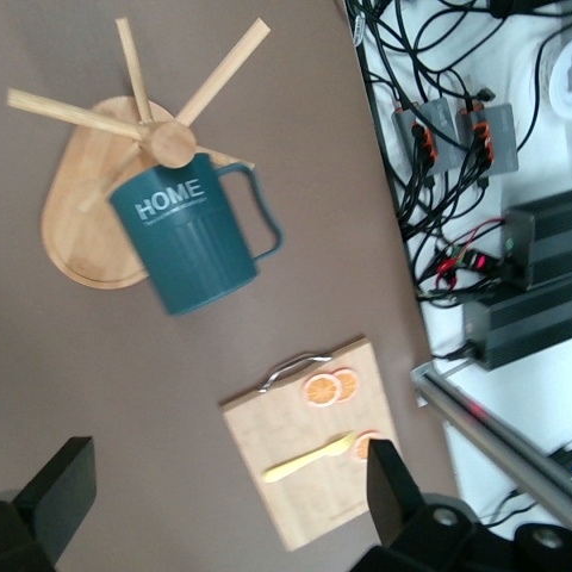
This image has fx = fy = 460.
Q: up/down in my cam frame to face the wooden mug tree
A: Up.
Q: Find: distance between gripper tips and the cup. I need it in mm. A rough figure will do.
A: Roughly 184 millimeters.
Q: What advance is still needed to bring the fingertips level with the wooden mug tree, in mm? A rough figure will do.
A: Roughly 132 millimeters.
Q: How far across, left or right, is the wooden mug tree from the jaws, in mm? A rough figure will do.
A: Left: 71 millimeters.
